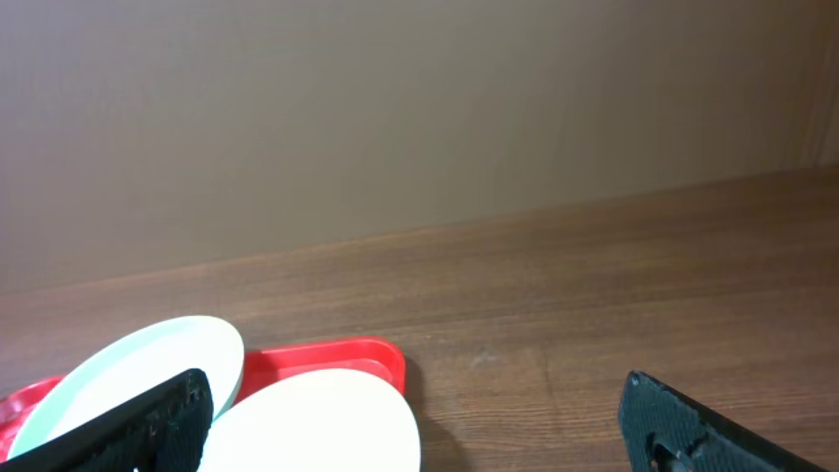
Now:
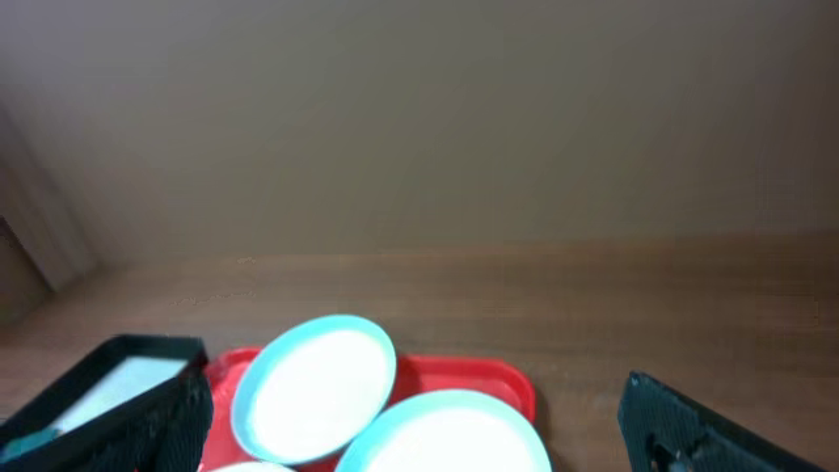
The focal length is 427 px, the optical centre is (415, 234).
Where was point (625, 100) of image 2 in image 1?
[477, 71]
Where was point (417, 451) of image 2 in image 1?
[266, 450]
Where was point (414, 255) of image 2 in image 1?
[281, 254]
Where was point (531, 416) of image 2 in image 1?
[401, 385]
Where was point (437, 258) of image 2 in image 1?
[305, 254]
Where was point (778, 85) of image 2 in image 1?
[602, 55]
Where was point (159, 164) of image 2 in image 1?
out of view
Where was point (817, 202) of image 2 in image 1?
[648, 164]
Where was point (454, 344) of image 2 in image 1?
[319, 331]
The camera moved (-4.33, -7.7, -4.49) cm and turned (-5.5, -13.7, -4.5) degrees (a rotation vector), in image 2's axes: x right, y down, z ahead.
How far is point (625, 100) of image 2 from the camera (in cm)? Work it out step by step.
Same point in image 1: (477, 71)
Lens distortion: small
Corrected for the turn = (477, 71) rotated by (5.5, 13.7, 4.5) degrees = (609, 18)
Disparity in y = 18 − 100 = -82 px
Pixels from centre = 18 − 234 = -216 px
Depth = (focal length × move down − pixels from centre × move ahead) / disparity = (427 × (-7.7) − (-216) × (-4.49)) / (-82) = (-3287.9 − 969.84) / (-82) = -4257.74 / (-82) = 51.9 cm
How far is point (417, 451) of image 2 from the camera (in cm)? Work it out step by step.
Same point in image 1: (266, 450)
Lens distortion: small
Corrected for the turn = (266, 450) rotated by (5.5, 13.7, 4.5) degrees = (364, 384)
Disparity in y = 384 − 451 = -67 px
Pixels from centre = 384 − 234 = 150 px
Depth = (focal length × move down − pixels from centre × move ahead) / disparity = (427 × (-7.7) − 150 × (-4.49)) / (-67) = (-3287.9 − (-673.5)) / (-67) = -2614.4 / (-67) = 39.0 cm
